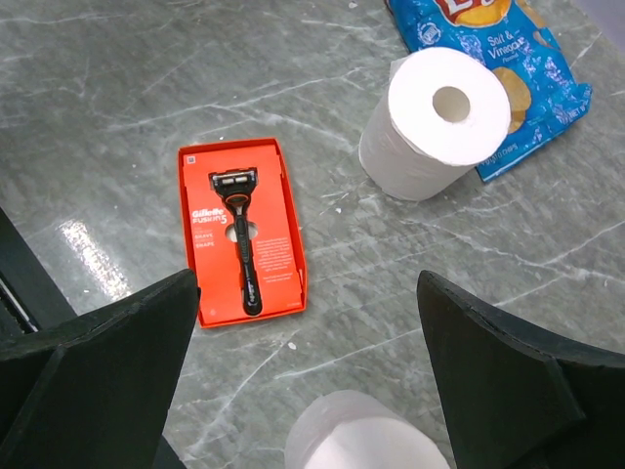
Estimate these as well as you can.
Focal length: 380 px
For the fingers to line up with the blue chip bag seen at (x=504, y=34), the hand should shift 21.5 cm right.
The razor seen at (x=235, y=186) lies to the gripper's left.
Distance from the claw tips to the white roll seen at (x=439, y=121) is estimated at 23.1 cm.
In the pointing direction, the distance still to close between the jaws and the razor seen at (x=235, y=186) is 18.9 cm.
